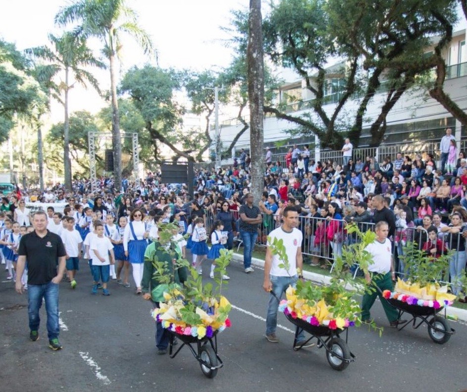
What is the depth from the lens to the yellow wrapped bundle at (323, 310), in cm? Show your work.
Edge pixels: (322, 299), (322, 324)
True size parallel to the image plane ≈ 28.4 cm
Size in pixels = 324 − 299 = 25 px
Focal length ≈ 450 px
Depth = focal length × true size / size in pixels = 450 × 28.4 / 25 = 511.2 cm
